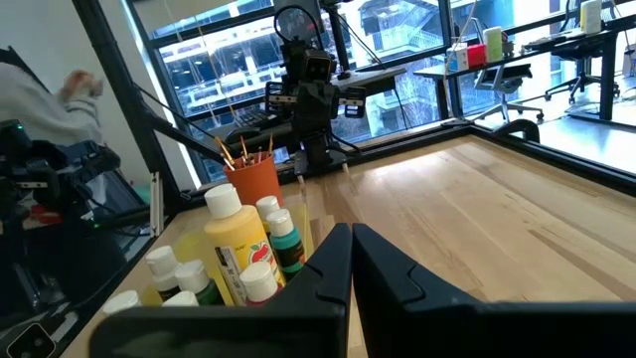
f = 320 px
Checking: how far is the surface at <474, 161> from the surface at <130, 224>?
Around 80.1 centimetres
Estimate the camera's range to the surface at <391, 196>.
Around 56.2 centimetres
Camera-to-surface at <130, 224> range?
Around 79.3 centimetres
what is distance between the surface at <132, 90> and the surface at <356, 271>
Around 75.2 centimetres
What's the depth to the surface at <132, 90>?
Around 67.7 centimetres
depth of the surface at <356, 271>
Around 8.8 centimetres
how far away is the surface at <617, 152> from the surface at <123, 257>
Around 292.1 centimetres
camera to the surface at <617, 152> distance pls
Around 221.1 centimetres
